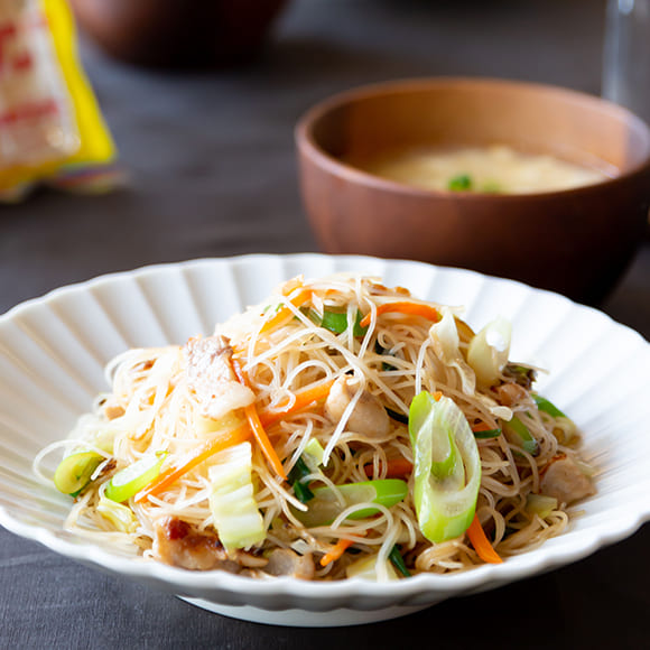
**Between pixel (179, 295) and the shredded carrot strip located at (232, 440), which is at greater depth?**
pixel (179, 295)

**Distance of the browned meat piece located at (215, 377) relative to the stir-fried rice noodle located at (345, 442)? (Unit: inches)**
1.8 in

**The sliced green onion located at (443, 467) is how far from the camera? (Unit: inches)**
15.9 in

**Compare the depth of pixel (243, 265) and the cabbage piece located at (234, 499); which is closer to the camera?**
the cabbage piece located at (234, 499)

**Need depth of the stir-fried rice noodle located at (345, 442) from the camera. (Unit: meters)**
0.413 m

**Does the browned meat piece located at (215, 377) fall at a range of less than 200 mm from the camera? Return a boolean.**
false

